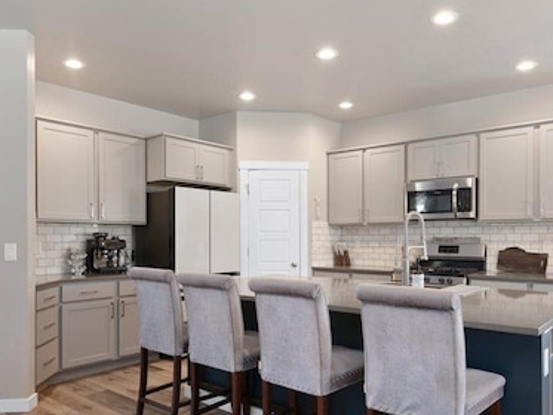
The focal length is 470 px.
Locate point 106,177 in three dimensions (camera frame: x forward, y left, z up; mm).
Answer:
(4823, 1712, 297)

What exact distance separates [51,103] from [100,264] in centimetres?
166

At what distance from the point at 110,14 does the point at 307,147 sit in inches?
115

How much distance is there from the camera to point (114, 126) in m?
5.27

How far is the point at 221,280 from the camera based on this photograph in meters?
2.53

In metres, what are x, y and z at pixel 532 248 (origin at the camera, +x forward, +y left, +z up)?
(4.63, -2.56, -0.41)

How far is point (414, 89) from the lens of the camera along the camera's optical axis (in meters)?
4.82

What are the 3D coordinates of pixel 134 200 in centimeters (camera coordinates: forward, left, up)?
(507, 151, 6)

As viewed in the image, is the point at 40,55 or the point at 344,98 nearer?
the point at 40,55

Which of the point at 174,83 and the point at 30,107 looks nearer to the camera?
the point at 30,107

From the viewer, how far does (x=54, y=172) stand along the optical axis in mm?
4425

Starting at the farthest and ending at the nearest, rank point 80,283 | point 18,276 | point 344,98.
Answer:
point 344,98 → point 80,283 → point 18,276

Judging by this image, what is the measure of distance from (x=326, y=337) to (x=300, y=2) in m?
2.11

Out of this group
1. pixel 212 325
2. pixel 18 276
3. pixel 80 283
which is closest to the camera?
pixel 212 325

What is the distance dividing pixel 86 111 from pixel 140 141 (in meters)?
0.60

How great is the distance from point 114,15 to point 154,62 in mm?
870

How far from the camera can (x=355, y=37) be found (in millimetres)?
3593

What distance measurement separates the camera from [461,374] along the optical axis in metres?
1.70

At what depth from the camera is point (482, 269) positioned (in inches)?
193

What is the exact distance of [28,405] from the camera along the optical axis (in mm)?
3372

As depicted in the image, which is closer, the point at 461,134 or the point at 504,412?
the point at 504,412

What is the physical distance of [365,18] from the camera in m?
3.28

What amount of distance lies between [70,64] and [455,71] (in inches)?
134
